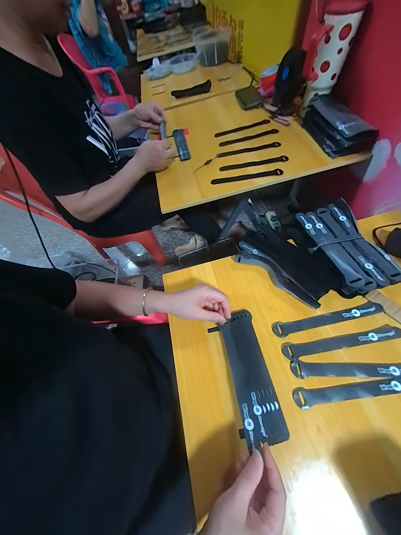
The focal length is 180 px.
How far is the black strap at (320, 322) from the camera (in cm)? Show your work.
Edges: (272, 331), (382, 307)
Physical size ≈ 21.4 cm
Apparent size = √((382 - 272)² + (331 - 307)²) = 113 px
Distance from the camera = focal length × physical size / apparent size = 180 × 21.4 / 113 = 34.1 cm
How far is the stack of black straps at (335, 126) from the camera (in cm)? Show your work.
Edges: (308, 105), (370, 151)
Physical size ≈ 23.9 cm
Apparent size = √((370 - 308)² + (151 - 105)²) = 77 px
Distance from the camera = focal length × physical size / apparent size = 180 × 23.9 / 77 = 55.9 cm
